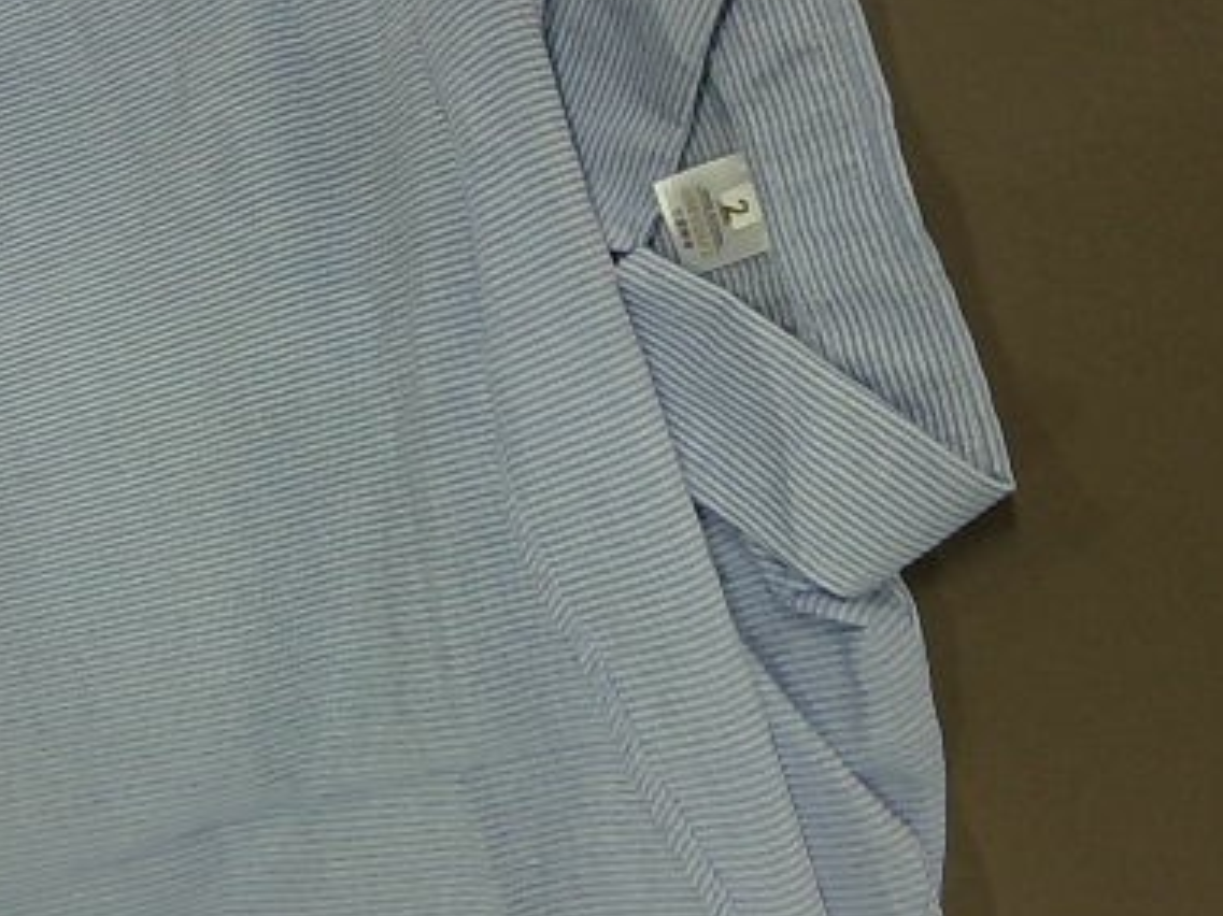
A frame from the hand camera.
- Work out how far the label at (714, 220) is from the striped cloth at (385, 627). (Unit: cm) Roughly is fine.
- 14cm.
- What's the label at (714, 220)'s width? (Unit: cm) Roughly is fine.
- 2cm.
